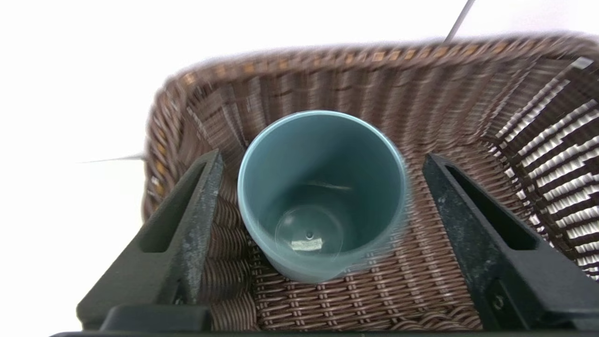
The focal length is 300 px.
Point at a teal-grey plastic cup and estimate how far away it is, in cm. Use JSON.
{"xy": [310, 202], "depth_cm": 24.2}
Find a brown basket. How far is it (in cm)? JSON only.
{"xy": [487, 102], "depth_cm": 24.5}
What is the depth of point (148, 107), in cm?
22.6
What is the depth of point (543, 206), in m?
0.238
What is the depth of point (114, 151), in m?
0.267
